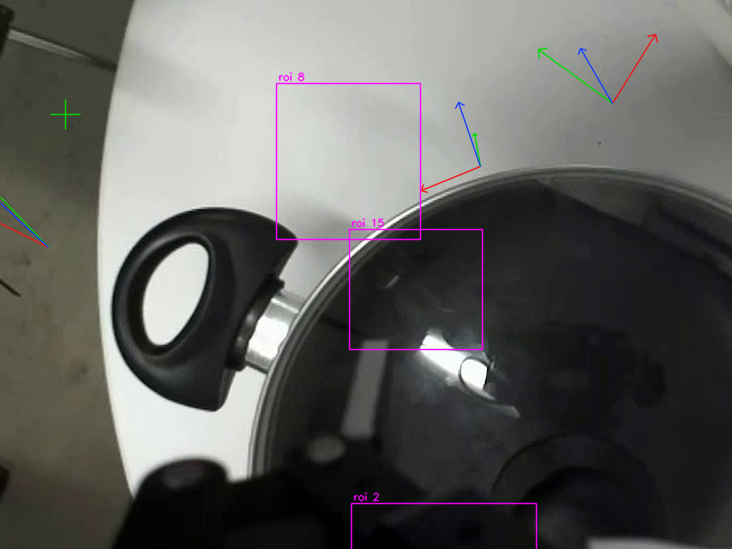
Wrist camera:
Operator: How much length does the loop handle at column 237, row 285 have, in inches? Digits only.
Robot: 3.1
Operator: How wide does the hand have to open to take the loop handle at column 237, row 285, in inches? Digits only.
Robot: 2.1
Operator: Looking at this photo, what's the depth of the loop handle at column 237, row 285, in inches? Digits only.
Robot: 12.0
